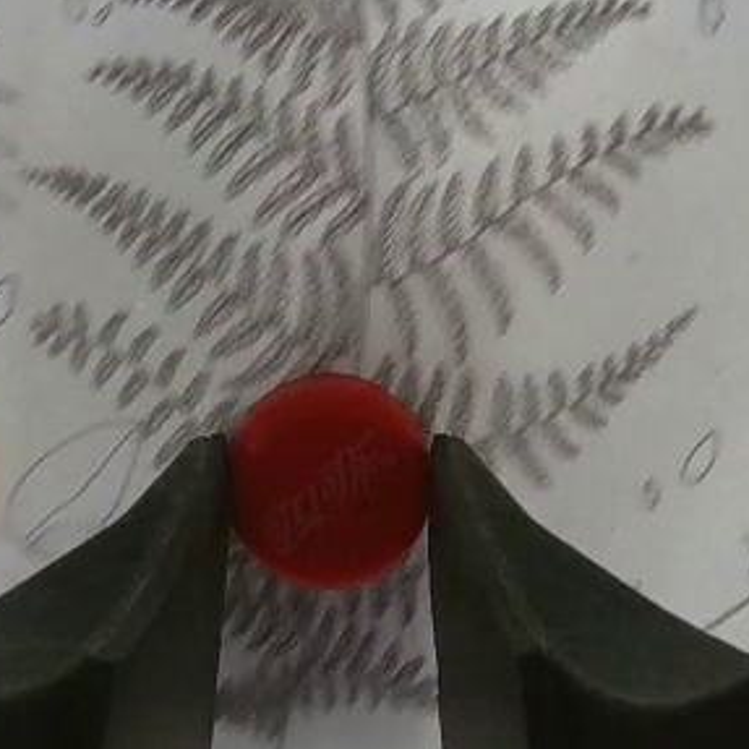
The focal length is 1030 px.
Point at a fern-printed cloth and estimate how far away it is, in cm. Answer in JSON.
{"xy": [366, 35], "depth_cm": 15.3}
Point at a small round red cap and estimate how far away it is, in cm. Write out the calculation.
Location: (327, 489)
Edges: (330, 374), (330, 591)
Size in pixels = 591 - 374 = 217 px
Real size: about 3.0 cm
Depth = focal length * real size / size in pixels = 1030 * 3.0 / 217 = 14.2 cm
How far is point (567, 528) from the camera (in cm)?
15.6
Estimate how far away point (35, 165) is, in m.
0.154
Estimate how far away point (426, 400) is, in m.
0.155
